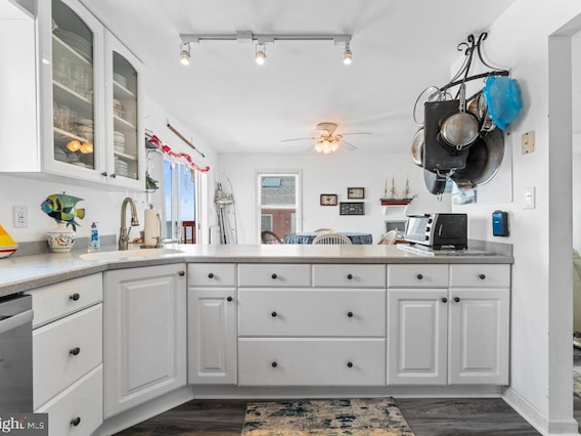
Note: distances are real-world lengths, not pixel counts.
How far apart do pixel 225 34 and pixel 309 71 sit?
2.63 feet

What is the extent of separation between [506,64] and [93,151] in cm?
253

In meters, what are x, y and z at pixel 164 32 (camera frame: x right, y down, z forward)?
(-0.84, -1.24, 2.23)

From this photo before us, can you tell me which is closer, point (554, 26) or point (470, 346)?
point (554, 26)

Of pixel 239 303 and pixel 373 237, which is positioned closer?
pixel 239 303

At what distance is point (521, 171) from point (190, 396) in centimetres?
236

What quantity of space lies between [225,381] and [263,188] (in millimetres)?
4964

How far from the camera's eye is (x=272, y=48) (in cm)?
240

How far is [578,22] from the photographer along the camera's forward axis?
1467 millimetres

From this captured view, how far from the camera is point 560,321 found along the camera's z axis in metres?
1.60

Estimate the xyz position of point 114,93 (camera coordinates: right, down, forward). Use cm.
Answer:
(-117, -83, 222)

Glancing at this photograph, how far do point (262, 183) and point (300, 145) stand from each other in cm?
133

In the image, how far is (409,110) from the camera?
3.77m

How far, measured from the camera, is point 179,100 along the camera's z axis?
3540 mm

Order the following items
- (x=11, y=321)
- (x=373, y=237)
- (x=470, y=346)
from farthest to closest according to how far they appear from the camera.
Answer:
(x=373, y=237) > (x=470, y=346) > (x=11, y=321)

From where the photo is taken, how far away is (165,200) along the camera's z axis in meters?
4.07

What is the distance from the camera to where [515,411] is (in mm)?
1811

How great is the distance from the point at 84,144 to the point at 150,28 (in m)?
0.90

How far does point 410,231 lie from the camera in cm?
247

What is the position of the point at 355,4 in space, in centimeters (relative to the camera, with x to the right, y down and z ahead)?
(38, -123, 187)

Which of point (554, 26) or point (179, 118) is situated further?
point (179, 118)

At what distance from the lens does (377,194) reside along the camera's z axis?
6.49m

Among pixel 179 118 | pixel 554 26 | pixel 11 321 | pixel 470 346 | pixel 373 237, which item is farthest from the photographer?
pixel 373 237
